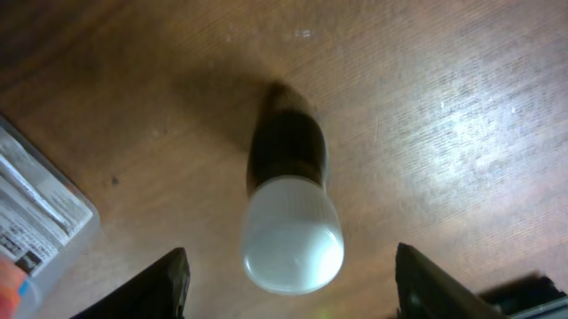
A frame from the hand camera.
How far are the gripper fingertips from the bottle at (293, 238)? 2.2cm.
